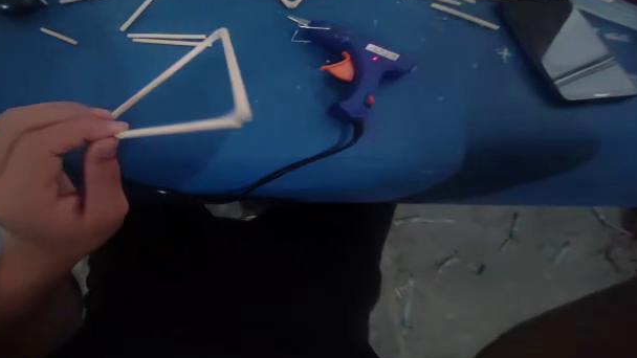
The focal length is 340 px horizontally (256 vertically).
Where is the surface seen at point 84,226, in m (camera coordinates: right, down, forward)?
(-0.125, 0.036, 0.162)

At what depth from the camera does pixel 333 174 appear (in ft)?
1.077

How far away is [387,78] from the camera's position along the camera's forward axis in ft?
1.064

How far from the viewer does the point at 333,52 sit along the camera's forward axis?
0.323 metres

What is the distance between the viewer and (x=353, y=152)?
12.34 inches

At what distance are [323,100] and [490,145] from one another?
154mm

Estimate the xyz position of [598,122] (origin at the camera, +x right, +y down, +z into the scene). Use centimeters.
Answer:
(23.7, -7.3, 39.0)

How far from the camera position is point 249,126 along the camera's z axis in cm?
28.2

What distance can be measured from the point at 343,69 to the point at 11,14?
0.326 meters

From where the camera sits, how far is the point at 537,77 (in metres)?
0.387

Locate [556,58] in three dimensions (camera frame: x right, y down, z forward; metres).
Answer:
(0.220, -0.160, 0.399)

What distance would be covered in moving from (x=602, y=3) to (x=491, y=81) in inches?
7.63

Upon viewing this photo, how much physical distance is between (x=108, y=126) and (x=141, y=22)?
0.216m

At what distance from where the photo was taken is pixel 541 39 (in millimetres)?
402

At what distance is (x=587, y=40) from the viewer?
41.7cm

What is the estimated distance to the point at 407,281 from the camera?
1.235 m
